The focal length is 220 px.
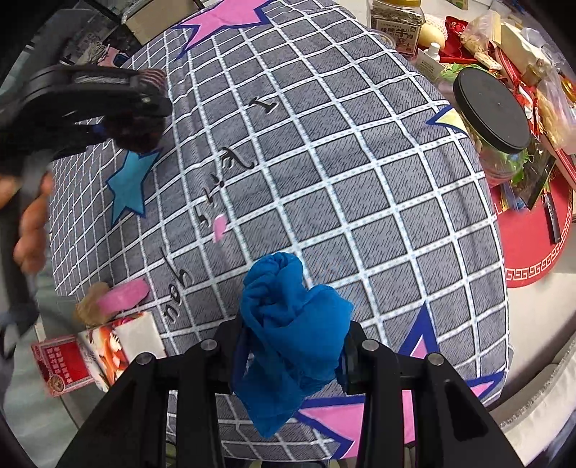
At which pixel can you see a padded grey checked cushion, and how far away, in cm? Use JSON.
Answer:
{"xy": [360, 173], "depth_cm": 16.6}

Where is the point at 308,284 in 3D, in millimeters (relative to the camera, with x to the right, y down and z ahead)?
(15, 32, 177)

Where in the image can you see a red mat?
[532,244]

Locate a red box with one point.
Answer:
(61, 364)

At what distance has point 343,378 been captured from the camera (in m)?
0.071

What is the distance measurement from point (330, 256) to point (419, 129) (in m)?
0.139

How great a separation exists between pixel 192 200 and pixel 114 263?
0.165 metres

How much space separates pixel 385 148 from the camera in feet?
0.528

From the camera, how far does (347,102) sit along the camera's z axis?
169 mm

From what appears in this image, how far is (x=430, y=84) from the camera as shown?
14.2 centimetres

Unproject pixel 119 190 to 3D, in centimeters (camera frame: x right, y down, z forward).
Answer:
(-24.0, -7.8, 23.6)

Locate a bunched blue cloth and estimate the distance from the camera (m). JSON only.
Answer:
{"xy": [291, 324], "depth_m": 0.082}

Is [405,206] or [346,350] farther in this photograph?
[405,206]

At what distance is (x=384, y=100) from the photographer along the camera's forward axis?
159 millimetres

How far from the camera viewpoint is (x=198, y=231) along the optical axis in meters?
0.200

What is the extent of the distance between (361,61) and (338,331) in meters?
0.243

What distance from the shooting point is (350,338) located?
3.31 inches

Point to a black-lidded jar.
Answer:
[493,112]

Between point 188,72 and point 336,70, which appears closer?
point 336,70

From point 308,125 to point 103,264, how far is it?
331 mm

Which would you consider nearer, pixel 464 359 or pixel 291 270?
pixel 291 270

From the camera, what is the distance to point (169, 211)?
21.0 cm
